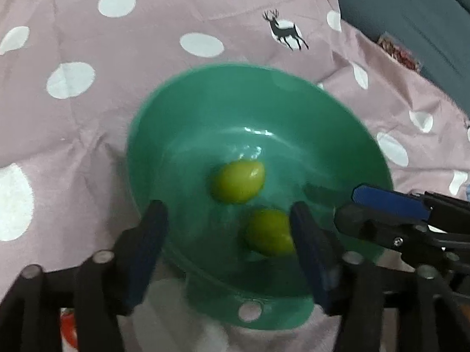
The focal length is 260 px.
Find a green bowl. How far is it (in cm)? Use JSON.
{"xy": [213, 116], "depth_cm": 26.0}
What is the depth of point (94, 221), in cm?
17.4
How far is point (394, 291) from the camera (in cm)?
6.1
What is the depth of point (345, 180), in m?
0.242
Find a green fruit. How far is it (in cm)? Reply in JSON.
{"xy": [241, 178], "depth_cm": 19.9}
